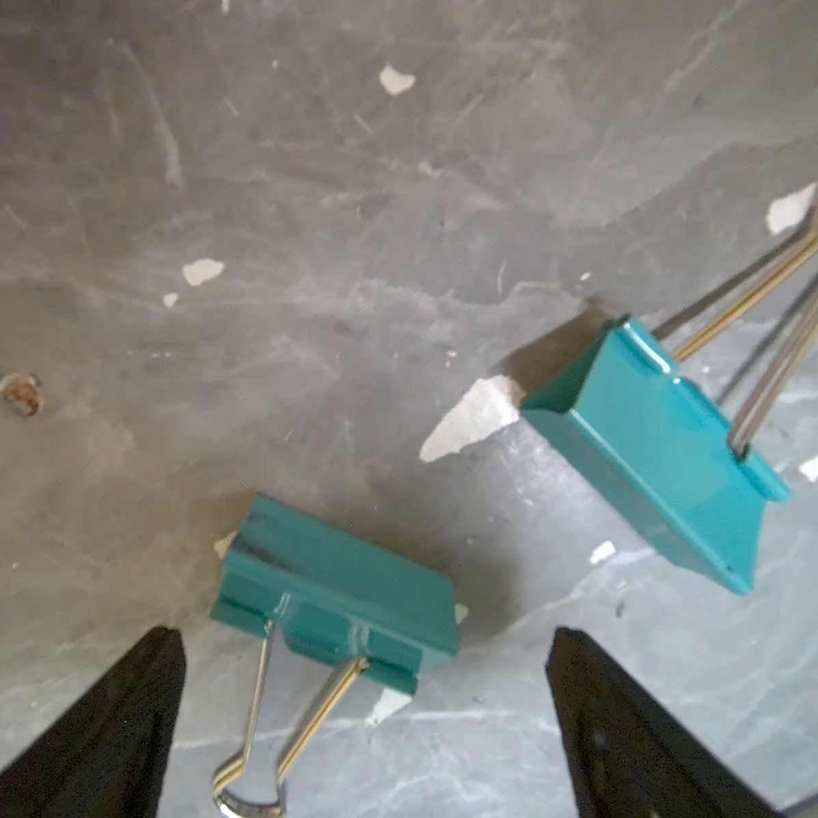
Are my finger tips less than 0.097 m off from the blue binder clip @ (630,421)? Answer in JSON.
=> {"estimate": true}
